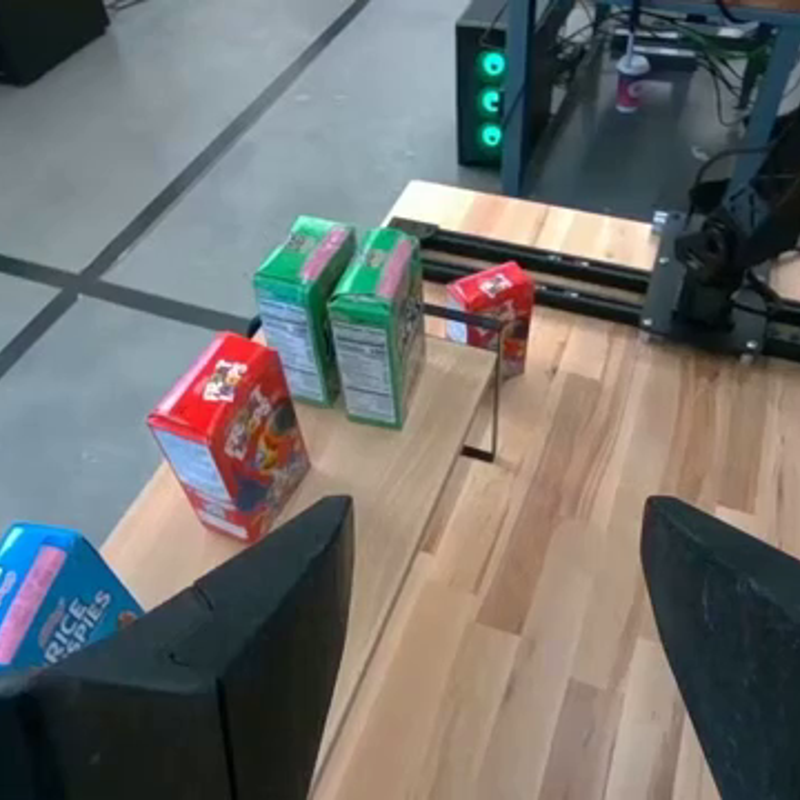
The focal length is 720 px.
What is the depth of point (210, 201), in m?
2.387
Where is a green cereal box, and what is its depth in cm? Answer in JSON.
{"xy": [376, 303], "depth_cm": 43.7}
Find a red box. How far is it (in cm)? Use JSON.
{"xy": [223, 421], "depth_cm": 38.8}
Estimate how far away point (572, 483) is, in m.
0.669
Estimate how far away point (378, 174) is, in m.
2.459
